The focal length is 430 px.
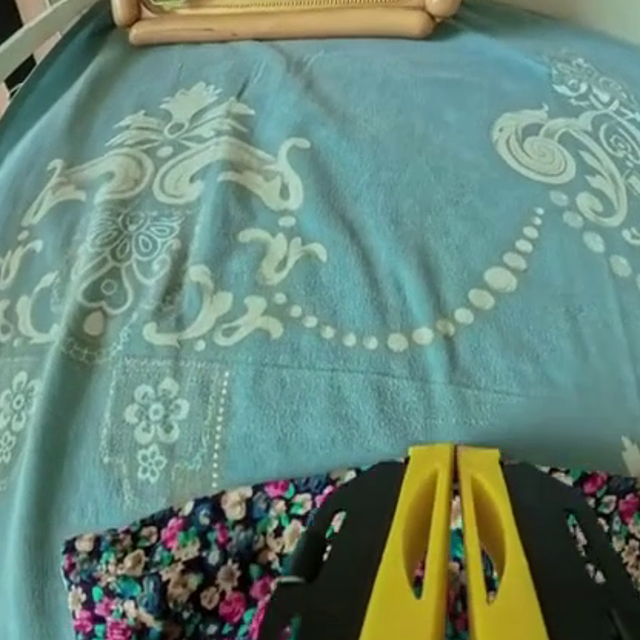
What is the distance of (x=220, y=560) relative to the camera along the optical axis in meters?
0.19

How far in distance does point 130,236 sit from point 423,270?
0.22m

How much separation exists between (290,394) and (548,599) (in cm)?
19.9

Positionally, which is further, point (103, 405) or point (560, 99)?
point (560, 99)

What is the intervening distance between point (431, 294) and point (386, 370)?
61 millimetres

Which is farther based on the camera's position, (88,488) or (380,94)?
(380,94)

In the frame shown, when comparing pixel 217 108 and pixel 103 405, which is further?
pixel 217 108

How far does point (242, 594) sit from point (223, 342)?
0.476 feet

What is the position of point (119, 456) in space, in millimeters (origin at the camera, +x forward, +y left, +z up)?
(240, 121, -69)

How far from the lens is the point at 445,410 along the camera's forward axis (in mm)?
234

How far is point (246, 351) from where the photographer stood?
0.27 metres

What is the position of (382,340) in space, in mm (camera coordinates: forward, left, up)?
(261, -37, -12)

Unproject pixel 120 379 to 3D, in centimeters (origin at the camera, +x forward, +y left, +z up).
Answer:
(26.7, 12.6, -2.9)

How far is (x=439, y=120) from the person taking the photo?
37.5 cm

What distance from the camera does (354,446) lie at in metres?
0.23

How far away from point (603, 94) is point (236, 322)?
1.517 ft

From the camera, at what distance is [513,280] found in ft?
0.91

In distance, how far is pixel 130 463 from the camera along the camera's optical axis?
9.34 inches

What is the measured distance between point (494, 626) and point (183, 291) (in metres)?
0.28

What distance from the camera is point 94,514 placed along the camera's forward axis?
0.22 metres

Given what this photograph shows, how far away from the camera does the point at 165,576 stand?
7.34 inches
